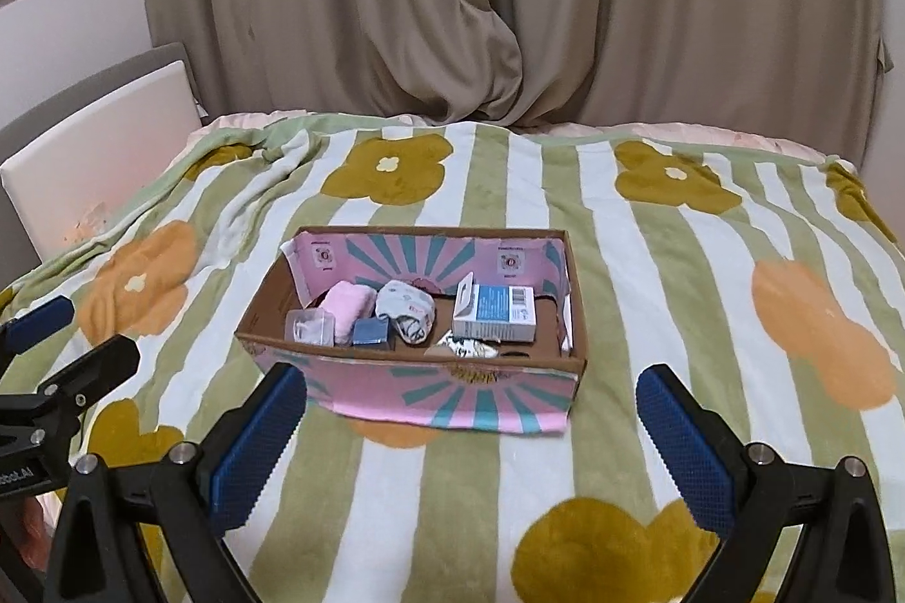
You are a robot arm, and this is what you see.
is the pink cardboard box at column 526, row 390 narrow enough for a gripper opening of 450 mm? Write 1 for yes and 0 for no. Answer: 1
From the camera's view, to reach the pink cardboard box at column 526, row 390, which way must the pink soft block at column 347, row 300 travel horizontally? Answer: Right.
